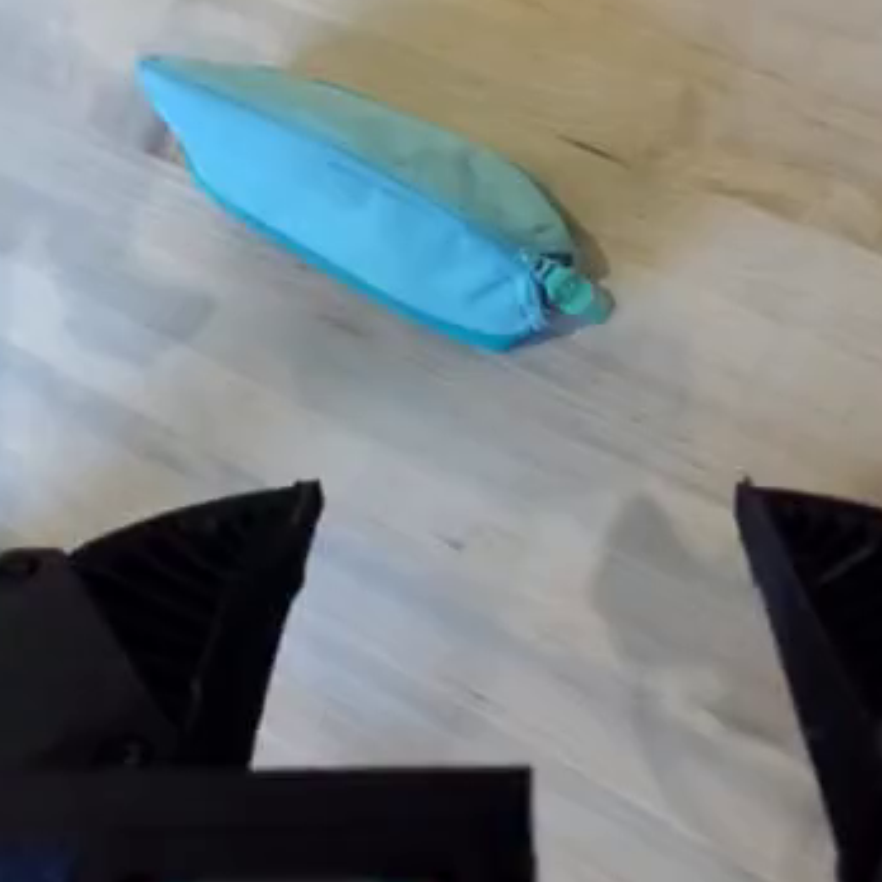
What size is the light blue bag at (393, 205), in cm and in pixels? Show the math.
Real size ~ 24.4 cm
Edge pixels: (141, 79), (606, 312)
Size in pixels = sqrt((606 - 141)**2 + (312 - 79)**2) = 520 px
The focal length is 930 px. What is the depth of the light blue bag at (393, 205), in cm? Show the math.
Distance from the camera = focal length * real size / size in pixels = 930 * 24.4 / 520 = 43.6 cm
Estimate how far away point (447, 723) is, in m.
0.469
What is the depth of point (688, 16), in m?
0.461
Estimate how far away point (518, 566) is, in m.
0.464
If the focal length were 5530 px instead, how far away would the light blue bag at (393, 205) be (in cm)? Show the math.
Distance from the camera = focal length * real size / size in pixels = 5530 * 24.4 / 520 = 259.5 cm
